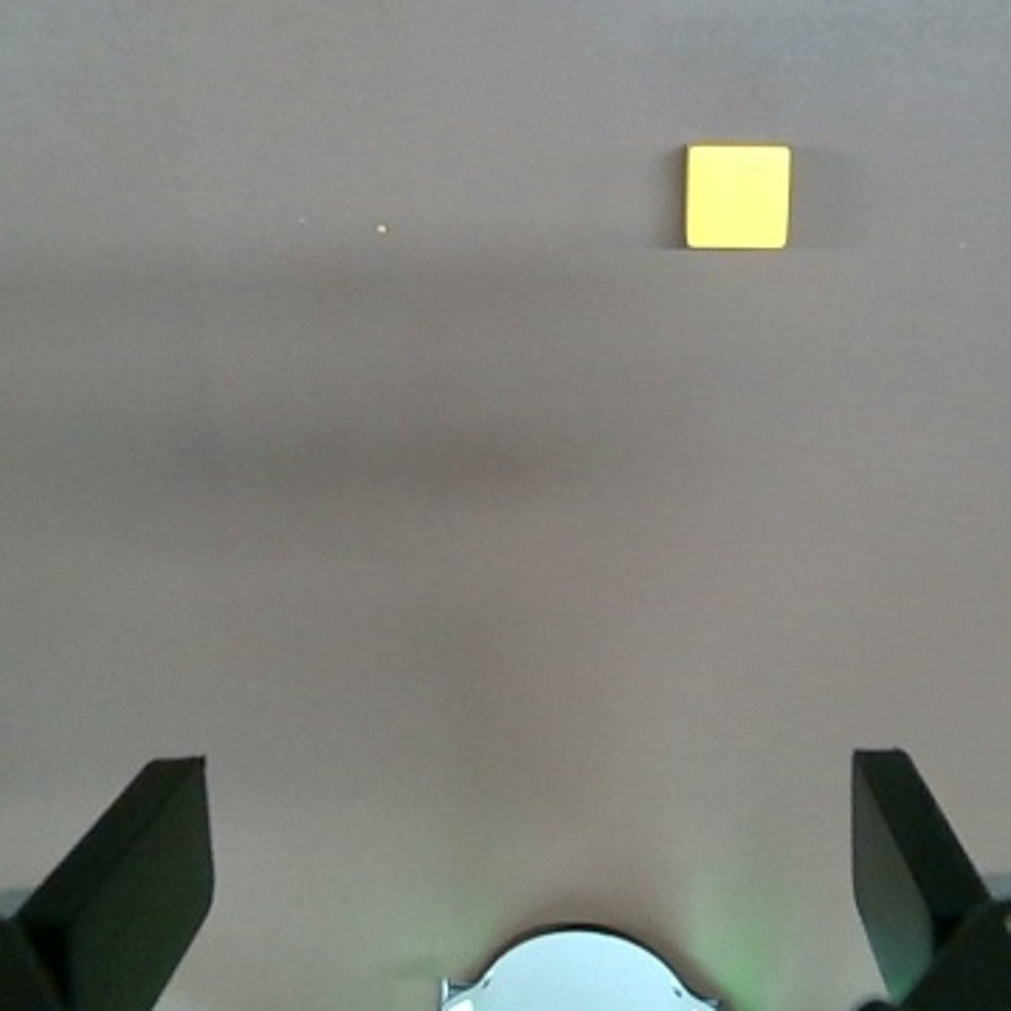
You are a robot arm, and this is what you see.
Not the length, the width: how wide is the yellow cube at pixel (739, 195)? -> 5 centimeters
